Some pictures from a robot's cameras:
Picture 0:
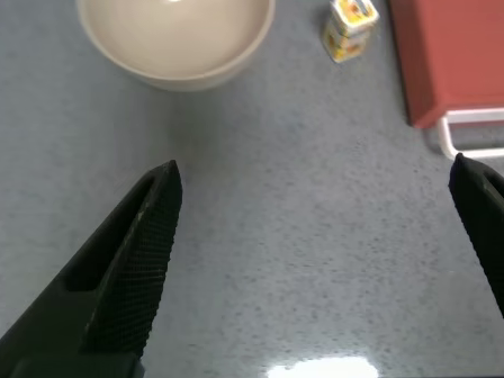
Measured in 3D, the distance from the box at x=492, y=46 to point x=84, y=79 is 19.5 inches.
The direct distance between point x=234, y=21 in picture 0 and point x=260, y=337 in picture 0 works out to 14.8 inches.
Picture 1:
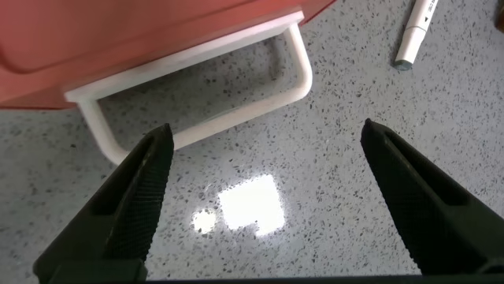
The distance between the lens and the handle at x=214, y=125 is 6.6 inches.
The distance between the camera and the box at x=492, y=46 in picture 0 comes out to 15.7 inches.
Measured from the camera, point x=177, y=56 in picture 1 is 5.7 inches away.
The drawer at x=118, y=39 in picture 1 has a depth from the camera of 4.8 inches.
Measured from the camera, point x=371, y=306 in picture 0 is 16.1 inches away.
